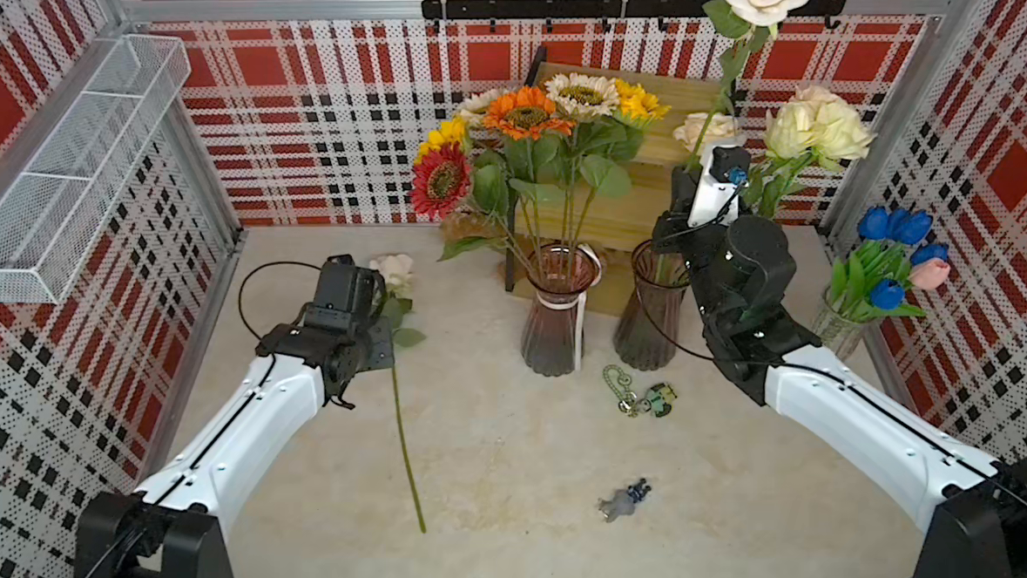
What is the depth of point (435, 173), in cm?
72.6
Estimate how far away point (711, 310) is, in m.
0.652
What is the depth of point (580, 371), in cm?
102.1
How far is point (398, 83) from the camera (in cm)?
104.8
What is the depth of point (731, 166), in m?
0.632
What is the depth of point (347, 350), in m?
0.633
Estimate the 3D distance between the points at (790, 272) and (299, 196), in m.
0.957
